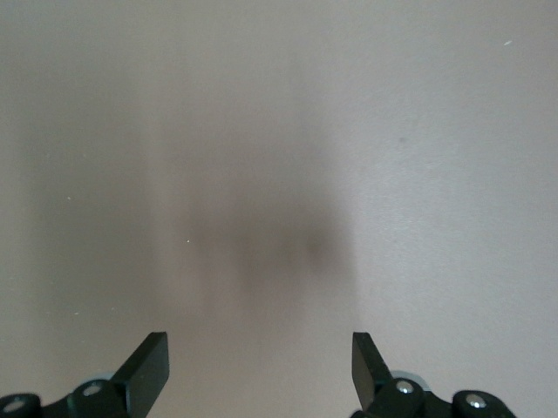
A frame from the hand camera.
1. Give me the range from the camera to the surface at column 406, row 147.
243 millimetres
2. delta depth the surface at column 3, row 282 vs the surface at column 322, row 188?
53 millimetres
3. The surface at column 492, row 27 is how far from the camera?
229 millimetres
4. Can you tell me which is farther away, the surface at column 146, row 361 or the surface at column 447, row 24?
the surface at column 447, row 24
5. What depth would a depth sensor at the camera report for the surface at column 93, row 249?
291 millimetres
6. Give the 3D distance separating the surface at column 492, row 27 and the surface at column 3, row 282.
450 millimetres
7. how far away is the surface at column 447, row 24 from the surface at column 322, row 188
143 millimetres
